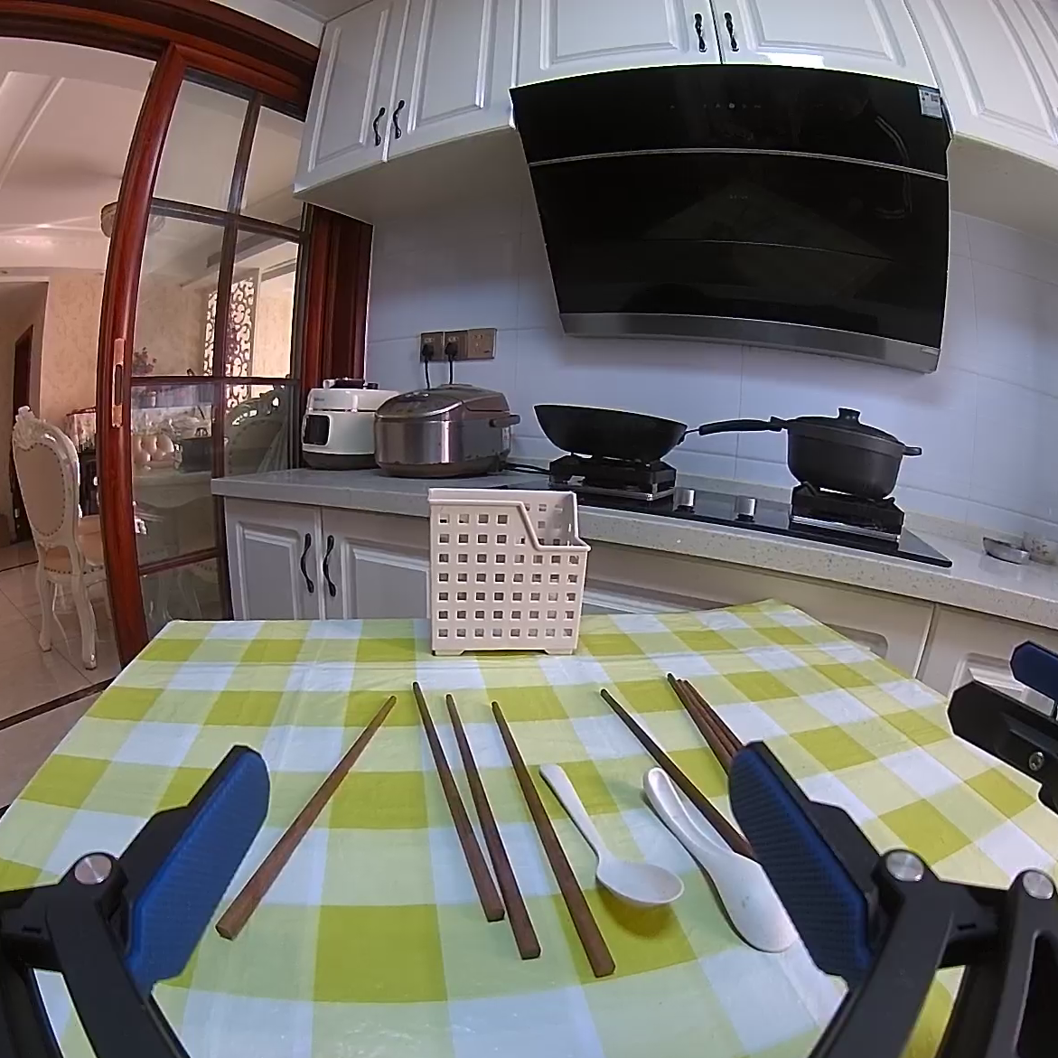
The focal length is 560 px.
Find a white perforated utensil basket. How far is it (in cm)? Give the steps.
Pixel: (509, 557)
Edge pixels: (429, 572), (584, 570)
Size in the image = sqrt((584 - 429)^2 + (572 - 570)^2) = 155 px
Actual size: about 14.3 cm
Depth = focal length * actual size / size in the image = 560 * 14.3 / 155 = 51.7 cm
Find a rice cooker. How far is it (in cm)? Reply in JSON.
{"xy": [338, 430], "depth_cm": 137.9}
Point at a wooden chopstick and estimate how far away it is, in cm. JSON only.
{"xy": [594, 943], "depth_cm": 21.5}
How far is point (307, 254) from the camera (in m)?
1.492
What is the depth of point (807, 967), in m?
0.188
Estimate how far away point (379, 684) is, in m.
0.464
